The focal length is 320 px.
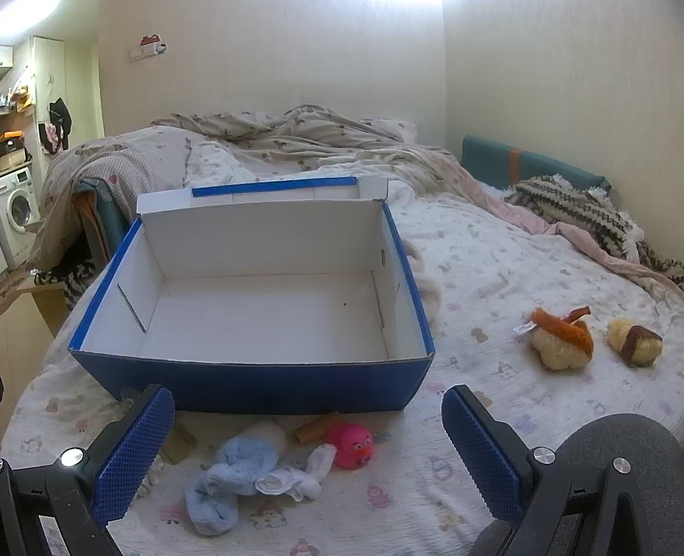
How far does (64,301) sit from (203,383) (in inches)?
31.33

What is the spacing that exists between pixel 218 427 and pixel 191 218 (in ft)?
0.862

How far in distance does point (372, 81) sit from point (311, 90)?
1.180ft

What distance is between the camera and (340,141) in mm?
1453

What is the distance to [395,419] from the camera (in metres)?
0.307

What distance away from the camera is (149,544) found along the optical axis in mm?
156

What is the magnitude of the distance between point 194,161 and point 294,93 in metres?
0.844

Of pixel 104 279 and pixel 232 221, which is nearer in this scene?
pixel 104 279

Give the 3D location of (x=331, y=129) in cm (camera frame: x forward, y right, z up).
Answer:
(145.2, -3.7, 72.4)

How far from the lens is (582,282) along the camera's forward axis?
0.557 meters

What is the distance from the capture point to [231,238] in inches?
16.30

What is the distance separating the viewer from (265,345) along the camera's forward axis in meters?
0.374

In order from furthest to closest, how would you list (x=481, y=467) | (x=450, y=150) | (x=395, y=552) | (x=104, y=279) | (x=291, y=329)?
(x=450, y=150) > (x=291, y=329) > (x=104, y=279) > (x=395, y=552) > (x=481, y=467)

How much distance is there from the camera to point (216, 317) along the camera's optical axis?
0.402m

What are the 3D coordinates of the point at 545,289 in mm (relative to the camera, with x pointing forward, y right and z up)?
(533, 394, -16)

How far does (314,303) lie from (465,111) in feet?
5.532

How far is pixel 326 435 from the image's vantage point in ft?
0.931

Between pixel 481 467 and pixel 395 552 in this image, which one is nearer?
pixel 481 467

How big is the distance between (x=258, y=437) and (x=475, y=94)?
183.2cm

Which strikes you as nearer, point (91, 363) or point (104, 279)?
point (91, 363)

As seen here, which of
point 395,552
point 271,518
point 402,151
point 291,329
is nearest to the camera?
point 395,552

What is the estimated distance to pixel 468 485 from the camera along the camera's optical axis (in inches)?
9.16

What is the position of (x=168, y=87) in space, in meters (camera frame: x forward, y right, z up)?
(1.385, -0.931, 1.092)
